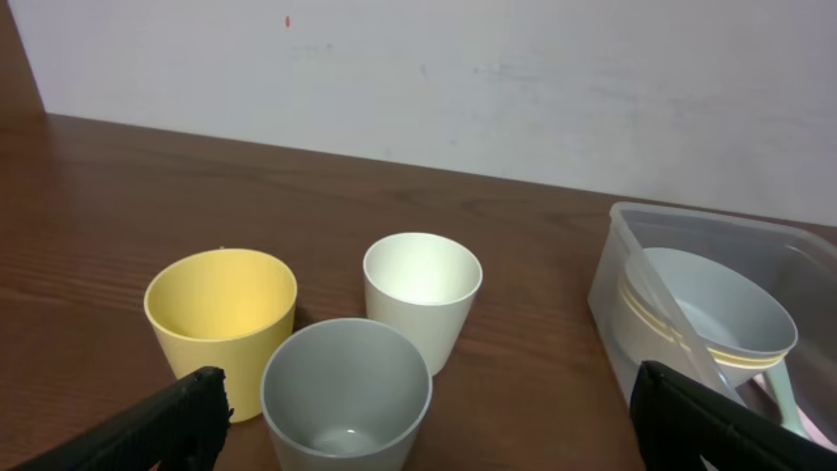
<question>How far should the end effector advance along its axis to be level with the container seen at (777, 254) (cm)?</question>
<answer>24.4</answer>
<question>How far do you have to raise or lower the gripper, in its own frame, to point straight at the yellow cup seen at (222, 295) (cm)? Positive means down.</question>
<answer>8.0</answer>
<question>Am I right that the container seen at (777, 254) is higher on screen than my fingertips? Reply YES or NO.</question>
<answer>YES</answer>
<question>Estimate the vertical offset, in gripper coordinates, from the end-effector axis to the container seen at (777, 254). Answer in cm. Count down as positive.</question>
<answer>9.9</answer>
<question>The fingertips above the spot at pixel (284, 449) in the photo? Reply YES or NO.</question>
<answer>YES</answer>
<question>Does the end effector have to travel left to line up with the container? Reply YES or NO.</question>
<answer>NO</answer>
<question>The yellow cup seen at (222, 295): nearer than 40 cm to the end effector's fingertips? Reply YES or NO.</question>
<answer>YES</answer>
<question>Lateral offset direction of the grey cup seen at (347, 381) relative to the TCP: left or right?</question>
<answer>left</answer>
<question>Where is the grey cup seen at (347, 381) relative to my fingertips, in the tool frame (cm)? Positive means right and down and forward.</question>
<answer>-4.2, 10.8, 10.9</answer>
